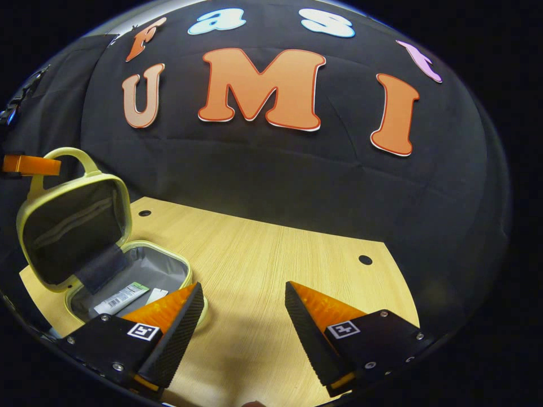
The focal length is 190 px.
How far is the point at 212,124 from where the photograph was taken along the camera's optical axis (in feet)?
1.64

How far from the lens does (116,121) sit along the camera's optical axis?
0.51 m

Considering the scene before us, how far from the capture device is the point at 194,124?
50.4 centimetres

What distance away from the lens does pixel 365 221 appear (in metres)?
0.61

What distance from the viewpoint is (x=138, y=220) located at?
21.70 inches

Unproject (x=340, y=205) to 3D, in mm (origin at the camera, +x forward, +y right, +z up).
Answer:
(591, 238, -6)

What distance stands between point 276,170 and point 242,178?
11.9cm

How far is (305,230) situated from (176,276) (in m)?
0.48

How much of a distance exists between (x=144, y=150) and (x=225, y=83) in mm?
451

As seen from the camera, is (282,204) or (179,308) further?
(282,204)

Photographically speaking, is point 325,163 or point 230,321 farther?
point 325,163

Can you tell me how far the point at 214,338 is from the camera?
24.0 centimetres

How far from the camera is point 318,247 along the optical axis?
0.59 m

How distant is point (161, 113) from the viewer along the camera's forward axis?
1.596 feet

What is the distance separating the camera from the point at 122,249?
1.067 ft

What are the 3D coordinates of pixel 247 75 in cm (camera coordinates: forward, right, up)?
(39.9, -4.8, 42.4)

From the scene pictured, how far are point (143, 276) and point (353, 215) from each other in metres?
0.68

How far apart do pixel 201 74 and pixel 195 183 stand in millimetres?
458

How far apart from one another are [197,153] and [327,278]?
1.986 ft

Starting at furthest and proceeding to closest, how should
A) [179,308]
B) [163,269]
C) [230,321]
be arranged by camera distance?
[163,269], [230,321], [179,308]

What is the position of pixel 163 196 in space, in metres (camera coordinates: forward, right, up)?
(0.700, -0.475, 0.039)

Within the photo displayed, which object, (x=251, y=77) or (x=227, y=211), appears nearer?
(x=251, y=77)

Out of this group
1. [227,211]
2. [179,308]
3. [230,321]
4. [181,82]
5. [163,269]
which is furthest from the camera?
[227,211]
